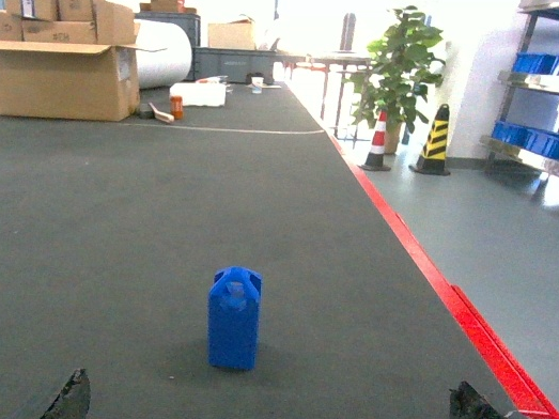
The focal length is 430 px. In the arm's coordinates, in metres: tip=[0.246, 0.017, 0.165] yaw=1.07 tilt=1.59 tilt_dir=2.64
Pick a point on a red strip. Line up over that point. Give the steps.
Red strip: at (531, 401)
Spot straight below the gripper: below the picture
Offset right in the picture ≈ 0.219 m
Offset up in the picture ≈ 0.156 m
Picture right, in the arm's axes = (cos(yaw), sin(yaw)) = (cos(1.07), sin(1.07)) = (0.480, 0.877)
Picture up, in the arm's axes = (-sin(yaw), cos(yaw)) = (-0.877, 0.480)
Move = offset right × picture right + offset up × picture up = 0.219 × (0.480, 0.877) + 0.156 × (-0.877, 0.480) = (-0.032, 0.267) m
Target = tip + move = (0.246, 0.017) + (-0.032, 0.267) = (0.214, 0.284) m
Length of the move = √((-0.032)² + 0.267²) = 0.269 m
Lined up already (within 0.02 m)? 0.269 ≥ 0.02, so no
